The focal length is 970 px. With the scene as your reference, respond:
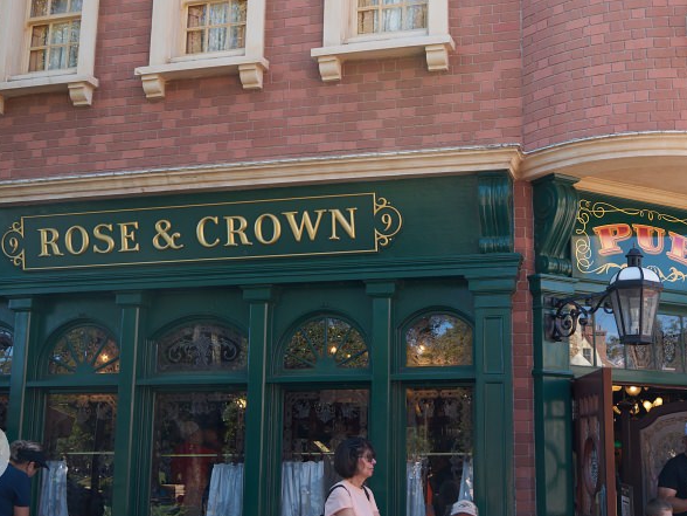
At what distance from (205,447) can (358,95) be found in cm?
367

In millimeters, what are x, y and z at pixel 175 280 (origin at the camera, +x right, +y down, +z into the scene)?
(-1612, 216, 9515)

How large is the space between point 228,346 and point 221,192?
4.91 ft

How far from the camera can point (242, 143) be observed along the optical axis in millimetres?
9523

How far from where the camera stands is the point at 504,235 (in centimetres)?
851

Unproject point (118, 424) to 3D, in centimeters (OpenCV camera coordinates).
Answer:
(-214, 159, 945)

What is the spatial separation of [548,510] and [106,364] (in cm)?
459

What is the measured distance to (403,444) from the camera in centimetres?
866

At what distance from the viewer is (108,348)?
32.5 feet

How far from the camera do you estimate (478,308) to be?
8450mm

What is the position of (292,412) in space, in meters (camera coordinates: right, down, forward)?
(-0.47, 1.45, 9.17)

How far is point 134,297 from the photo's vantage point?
9.66 meters

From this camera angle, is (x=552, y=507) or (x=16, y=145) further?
(x=16, y=145)

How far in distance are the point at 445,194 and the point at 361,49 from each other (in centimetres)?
158

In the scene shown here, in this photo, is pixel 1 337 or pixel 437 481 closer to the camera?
pixel 437 481

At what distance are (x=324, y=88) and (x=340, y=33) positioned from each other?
0.54 meters

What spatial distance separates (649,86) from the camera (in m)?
8.23

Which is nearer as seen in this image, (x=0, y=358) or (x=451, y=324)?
(x=451, y=324)

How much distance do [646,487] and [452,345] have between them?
2.39m

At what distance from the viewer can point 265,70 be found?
9559mm

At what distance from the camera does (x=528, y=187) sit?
8.75 m
